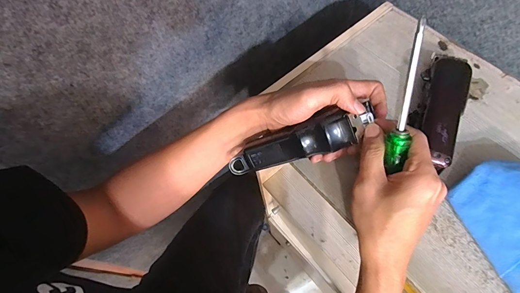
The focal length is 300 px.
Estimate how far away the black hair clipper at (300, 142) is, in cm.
34.8
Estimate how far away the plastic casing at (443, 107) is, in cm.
36.4
